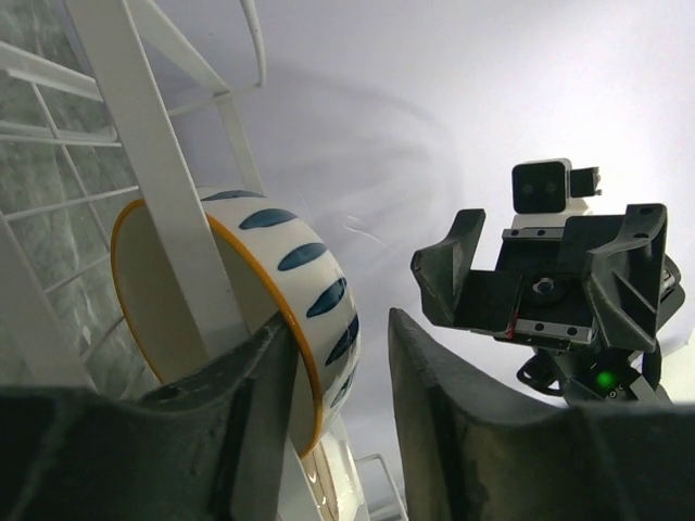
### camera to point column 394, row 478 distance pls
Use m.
Point column 394, row 478 sits about 0.725 m away.

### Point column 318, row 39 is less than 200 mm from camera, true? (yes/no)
No

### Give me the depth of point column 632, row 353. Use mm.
The depth is 338 mm.

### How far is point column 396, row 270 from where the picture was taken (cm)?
Looks like 54.5 cm.

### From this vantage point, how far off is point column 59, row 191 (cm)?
Its depth is about 25.4 cm.

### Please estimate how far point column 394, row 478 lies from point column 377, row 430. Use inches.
My estimate is 5.1 in.

